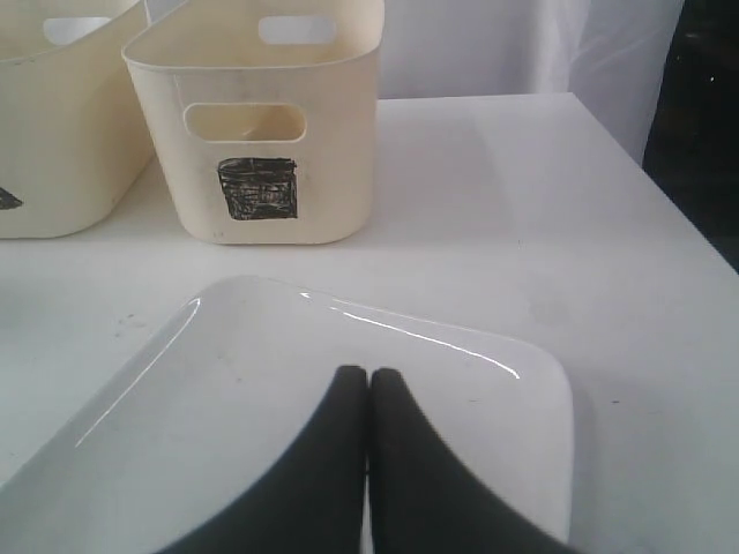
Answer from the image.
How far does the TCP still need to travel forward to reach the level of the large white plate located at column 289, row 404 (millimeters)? 176 millimetres
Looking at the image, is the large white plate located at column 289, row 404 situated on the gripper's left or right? left
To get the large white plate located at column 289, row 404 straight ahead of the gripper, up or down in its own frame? down
